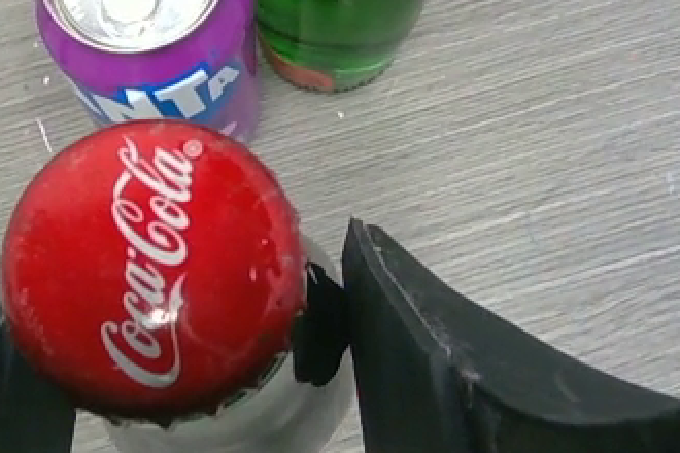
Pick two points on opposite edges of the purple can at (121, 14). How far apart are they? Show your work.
Real size ≈ 6.1 cm
Endpoints: (38, 14), (252, 14)
Apparent size = 252 - 38 = 214 px
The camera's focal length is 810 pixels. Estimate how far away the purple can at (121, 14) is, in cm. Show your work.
Depth = focal length × real size / apparent size = 810 × 6.1 / 214 = 23.1 cm
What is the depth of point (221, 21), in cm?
22.8
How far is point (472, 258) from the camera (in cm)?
30.9
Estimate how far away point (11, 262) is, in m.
0.098
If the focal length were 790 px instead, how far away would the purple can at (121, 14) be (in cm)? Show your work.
Depth = focal length × real size / apparent size = 790 × 6.1 / 214 = 22.5 cm
